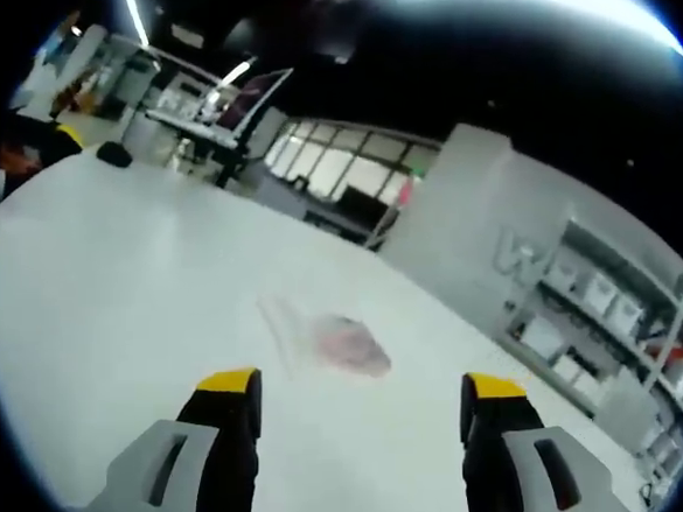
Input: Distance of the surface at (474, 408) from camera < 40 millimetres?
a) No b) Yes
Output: a
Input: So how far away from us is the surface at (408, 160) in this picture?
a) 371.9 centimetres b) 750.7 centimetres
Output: a
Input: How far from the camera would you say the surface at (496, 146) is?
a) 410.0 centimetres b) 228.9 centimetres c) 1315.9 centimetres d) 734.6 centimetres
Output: b
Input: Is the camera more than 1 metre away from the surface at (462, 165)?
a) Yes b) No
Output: a
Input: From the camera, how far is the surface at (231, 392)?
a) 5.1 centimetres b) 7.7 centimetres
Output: b
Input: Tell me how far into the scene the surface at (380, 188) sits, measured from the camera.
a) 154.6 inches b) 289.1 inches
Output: a
